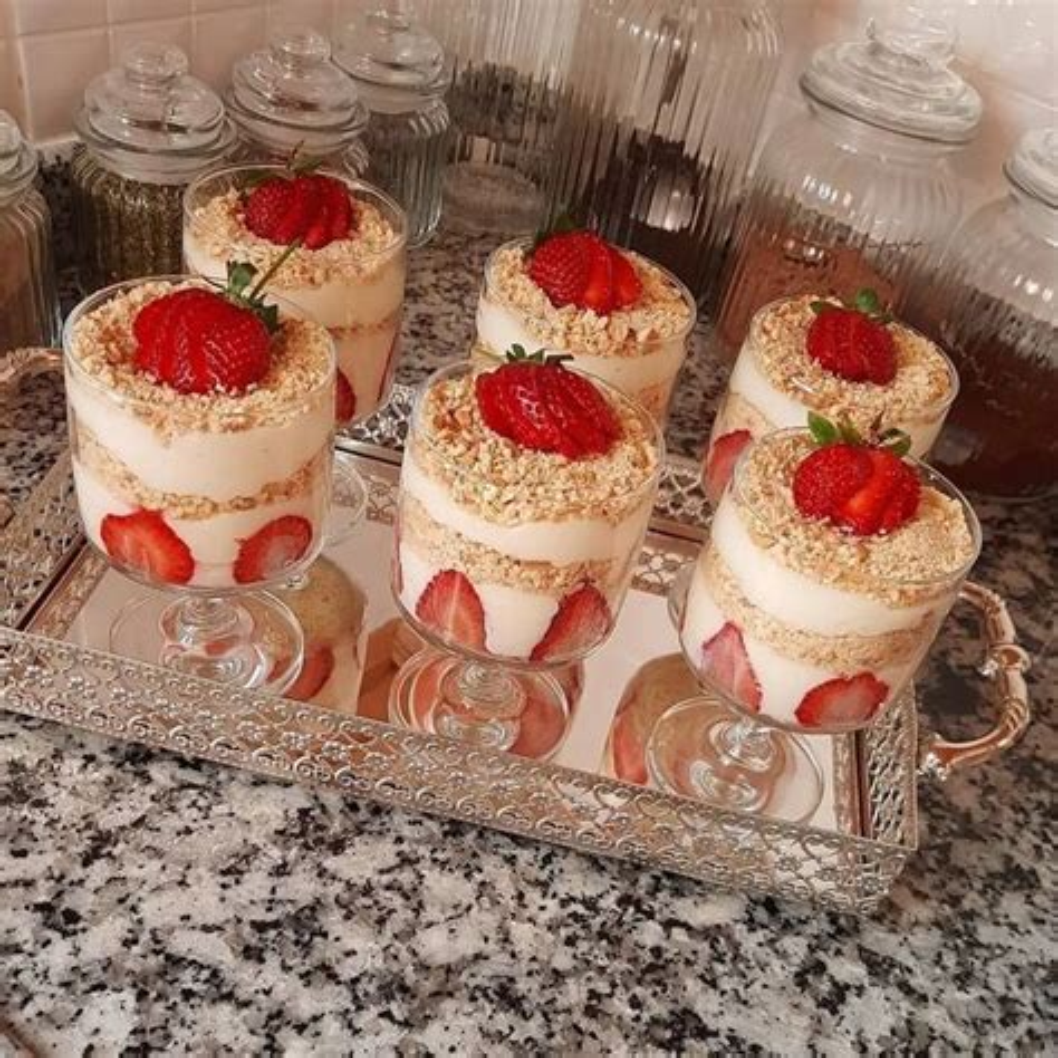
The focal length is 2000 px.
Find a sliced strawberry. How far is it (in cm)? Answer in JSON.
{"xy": [148, 545], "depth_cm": 64.4}
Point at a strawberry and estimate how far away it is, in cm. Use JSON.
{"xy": [545, 407], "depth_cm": 64.2}
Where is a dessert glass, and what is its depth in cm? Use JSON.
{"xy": [202, 492], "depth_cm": 62.8}
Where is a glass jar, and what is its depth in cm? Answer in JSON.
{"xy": [855, 175], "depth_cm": 85.4}
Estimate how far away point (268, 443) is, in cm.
62.9
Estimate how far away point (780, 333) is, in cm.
73.9
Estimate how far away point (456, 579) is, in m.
0.65
